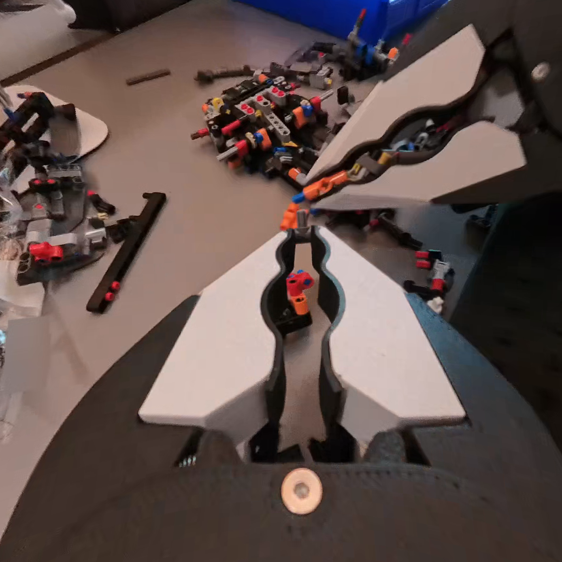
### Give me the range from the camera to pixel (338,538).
Approx. 0.046 m.

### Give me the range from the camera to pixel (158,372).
Approx. 0.075 m.

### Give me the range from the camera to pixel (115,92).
Approx. 0.354 m.

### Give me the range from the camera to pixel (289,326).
Approx. 0.180 m.

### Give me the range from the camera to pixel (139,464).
Approx. 0.060 m.

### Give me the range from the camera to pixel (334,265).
Approx. 0.106 m.

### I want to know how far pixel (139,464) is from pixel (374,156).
Approx. 0.261 m.

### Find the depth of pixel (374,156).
Approx. 0.258 m.

